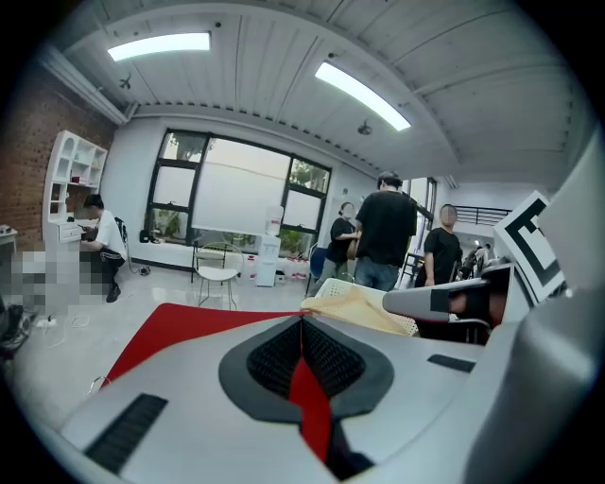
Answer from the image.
[request] Is point (x=293, y=210) farther from the camera than point (x=233, y=252), or is it the other way around?
[reply] Point (x=293, y=210)
[request] Which has the lower depth value, point (x=373, y=230) or point (x=296, y=293)?
[reply] Point (x=373, y=230)
[request] I'd like to know the distance between point (x=373, y=230) and point (x=296, y=293).
[reply] 1.65 metres
[request] Which is at less depth: point (x=179, y=285) or point (x=171, y=247)?
[reply] Point (x=179, y=285)
[request] At what distance from the camera does point (x=316, y=239) appear?
[reply] 3.26 metres
